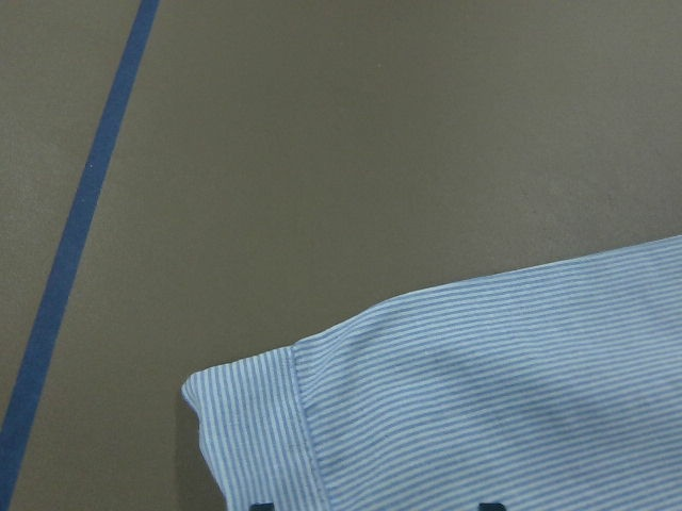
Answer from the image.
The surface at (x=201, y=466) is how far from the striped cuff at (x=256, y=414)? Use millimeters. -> 26
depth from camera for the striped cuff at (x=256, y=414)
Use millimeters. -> 174
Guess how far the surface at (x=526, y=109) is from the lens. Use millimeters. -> 268
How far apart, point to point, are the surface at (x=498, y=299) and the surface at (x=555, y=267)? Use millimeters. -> 34
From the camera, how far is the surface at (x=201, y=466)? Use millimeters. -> 172
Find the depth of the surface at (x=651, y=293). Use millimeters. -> 219
